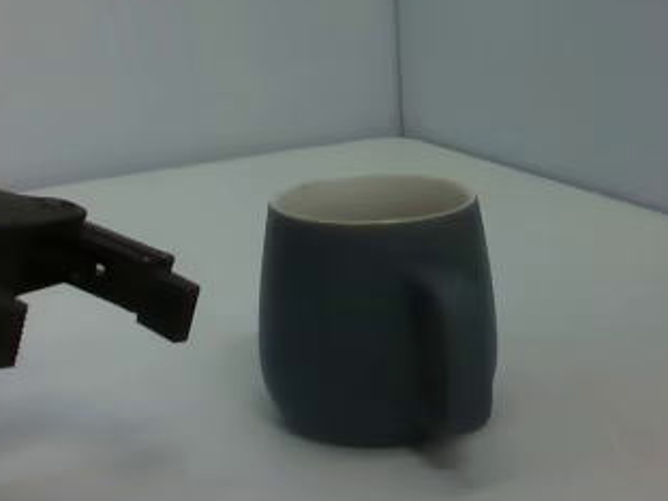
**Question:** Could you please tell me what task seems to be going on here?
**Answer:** The gripper seems to be approaching the mug, perhaps to pick it up.

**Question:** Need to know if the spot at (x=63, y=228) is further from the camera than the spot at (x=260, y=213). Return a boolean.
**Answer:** false

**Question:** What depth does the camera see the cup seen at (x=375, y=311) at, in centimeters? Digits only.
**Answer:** 46

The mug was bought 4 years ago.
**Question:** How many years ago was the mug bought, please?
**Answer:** 4 years ago

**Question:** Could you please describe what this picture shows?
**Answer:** A dark mug with a pale interior stands on a white surface between plain light-coloured walls, with black gripper fingers reaching in from the left.

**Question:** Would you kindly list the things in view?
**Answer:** Mug, black gripper fingers, white surface, pale walls

